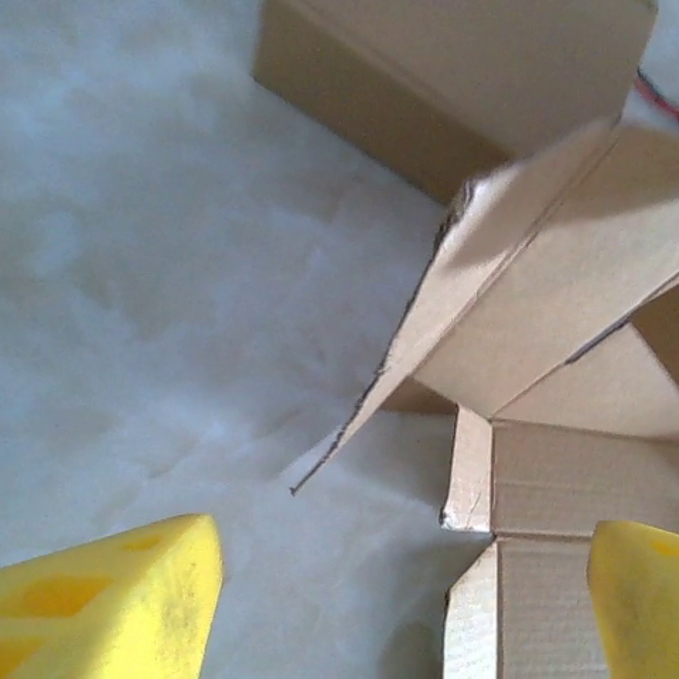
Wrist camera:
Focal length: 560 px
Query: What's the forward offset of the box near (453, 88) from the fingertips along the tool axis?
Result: 17.6 cm
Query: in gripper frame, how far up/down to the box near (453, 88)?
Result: Up 6.7 cm
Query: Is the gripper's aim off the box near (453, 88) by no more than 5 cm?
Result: No
